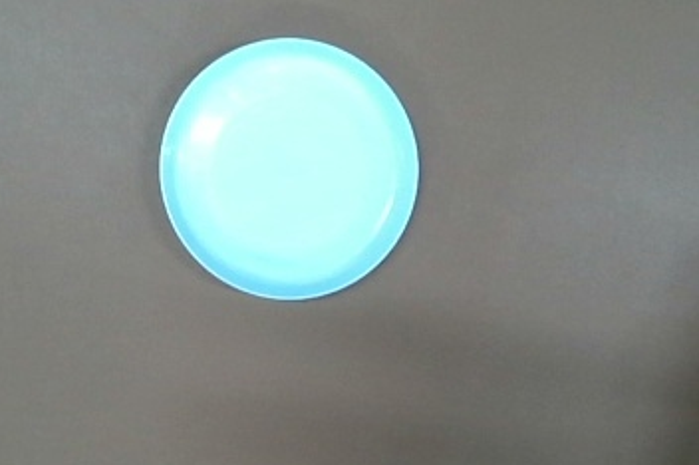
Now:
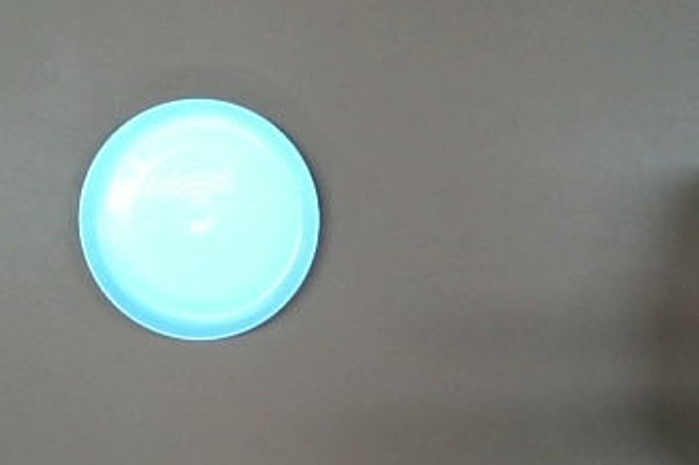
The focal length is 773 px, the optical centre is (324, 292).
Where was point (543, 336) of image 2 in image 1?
[596, 365]
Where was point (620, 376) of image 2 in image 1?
[657, 419]
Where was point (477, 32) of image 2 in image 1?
[610, 48]
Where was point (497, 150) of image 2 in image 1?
[599, 171]
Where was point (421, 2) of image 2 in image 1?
[564, 3]
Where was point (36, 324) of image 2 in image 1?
[85, 241]
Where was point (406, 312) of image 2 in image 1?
[472, 313]
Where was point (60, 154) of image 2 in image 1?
[154, 63]
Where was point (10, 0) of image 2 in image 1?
out of view
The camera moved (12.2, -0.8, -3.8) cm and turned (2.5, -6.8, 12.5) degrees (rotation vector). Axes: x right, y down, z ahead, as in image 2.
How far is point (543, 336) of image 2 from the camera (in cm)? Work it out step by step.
Match in image 1: (596, 365)
Lens distortion: small
With the camera's turn undone = (596, 365) rotated by (-2.5, 6.8, -12.5) degrees = (719, 329)
Disparity in x = 719 - 543 = 176 px
Pixels from centre = 719 - 324 = 395 px
Depth = (focal length * move right - pixels from centre * move ahead) / disparity = (773 * 12.2 - 395 * (-3.8)) / 176 = (9430.6 - (-1501)) / 176 = 10931.6 / 176 = 62.1 cm
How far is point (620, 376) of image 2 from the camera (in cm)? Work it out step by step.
Match in image 1: (657, 419)
Lens distortion: small
With the camera's turn undone = (657, 419) rotated by (-2.5, 6.8, -12.5) degrees = (800, 372)
Disparity in x = 800 - 620 = 180 px
Pixels from centre = 800 - 324 = 476 px
Depth = (focal length * move right - pixels from centre * move ahead) / disparity = (773 * 12.2 - 476 * (-3.8)) / 180 = (9430.6 - (-1808.8)) / 180 = 11239.4 / 180 = 62.4 cm
